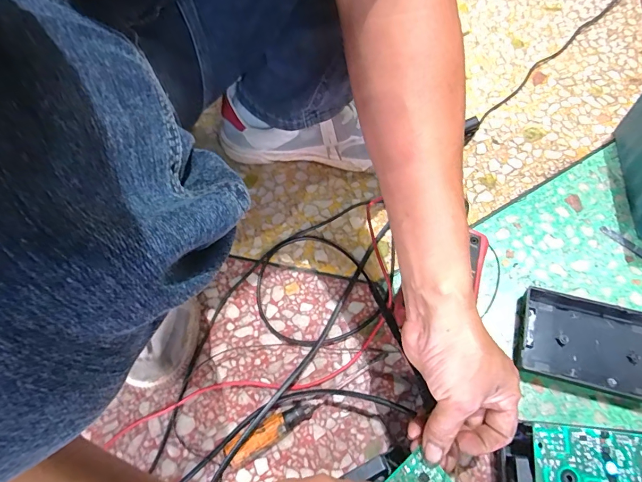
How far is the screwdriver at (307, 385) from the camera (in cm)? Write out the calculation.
Edges: (224, 455), (382, 351)
True size across the view ≈ 18.1 cm
Size in pixels = √((382 − 224)² + (455 − 351)²) = 189 px
Focal length ≈ 390 px
Distance = focal length × true size / size in pixels = 390 × 18.1 / 189 = 37.3 cm
